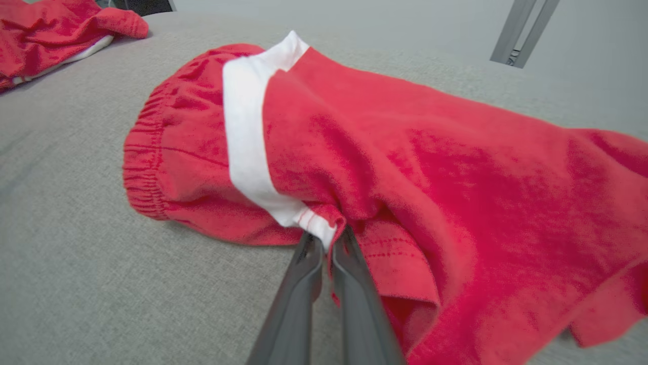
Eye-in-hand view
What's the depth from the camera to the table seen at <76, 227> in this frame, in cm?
Roughly 16cm

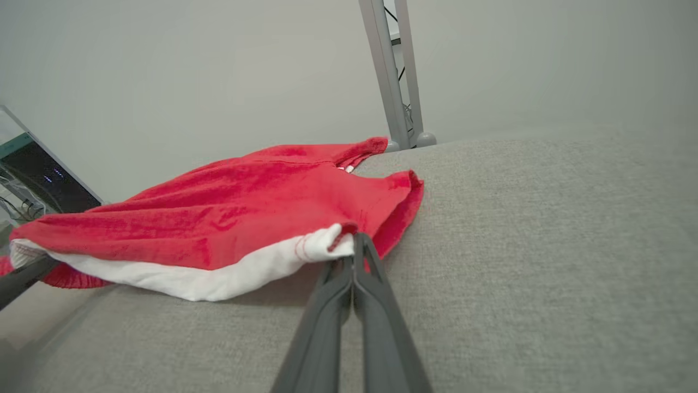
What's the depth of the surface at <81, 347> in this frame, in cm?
Roughly 19cm

